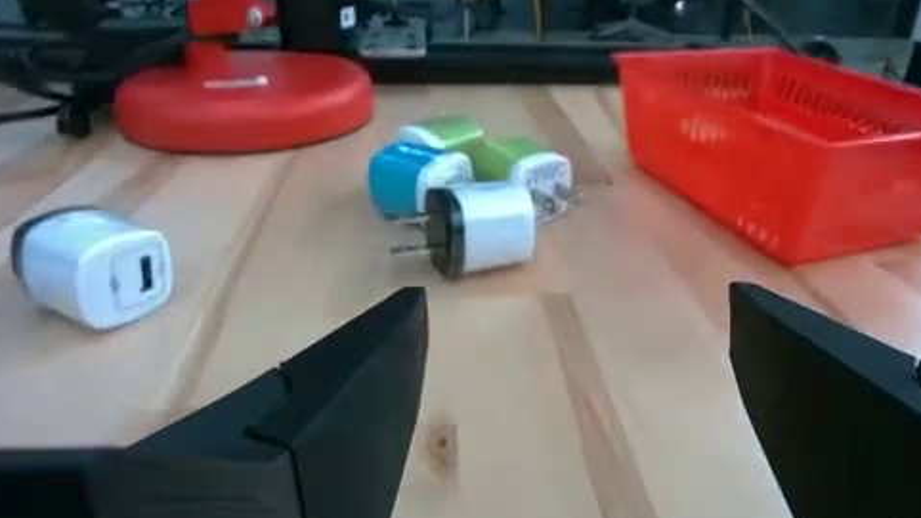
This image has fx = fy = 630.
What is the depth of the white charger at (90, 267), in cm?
19.0
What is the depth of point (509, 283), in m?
0.229
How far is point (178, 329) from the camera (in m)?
0.196
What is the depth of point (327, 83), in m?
0.372
